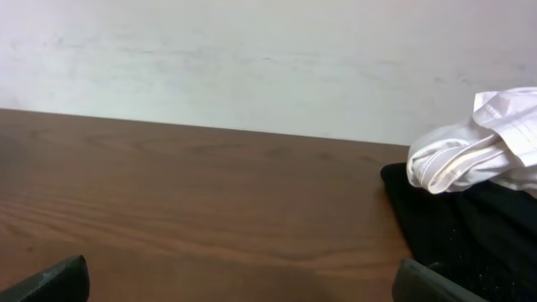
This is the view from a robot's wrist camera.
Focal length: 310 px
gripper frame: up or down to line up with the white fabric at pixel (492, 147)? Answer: down
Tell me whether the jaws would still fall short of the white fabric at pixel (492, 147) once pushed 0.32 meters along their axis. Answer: no
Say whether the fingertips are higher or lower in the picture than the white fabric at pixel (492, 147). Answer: lower
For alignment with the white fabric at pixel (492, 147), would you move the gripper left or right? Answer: right
